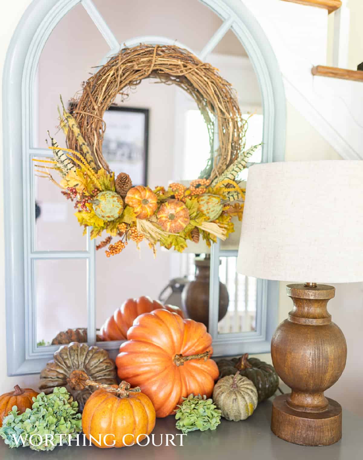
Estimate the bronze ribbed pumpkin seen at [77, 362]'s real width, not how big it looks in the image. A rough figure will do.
approx. 0.2 metres
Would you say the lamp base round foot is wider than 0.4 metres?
no
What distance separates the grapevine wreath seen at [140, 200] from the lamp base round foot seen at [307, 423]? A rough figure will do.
approx. 0.7 metres
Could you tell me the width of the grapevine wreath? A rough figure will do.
approx. 0.5 metres
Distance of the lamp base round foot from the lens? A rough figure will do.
approx. 1.5 metres
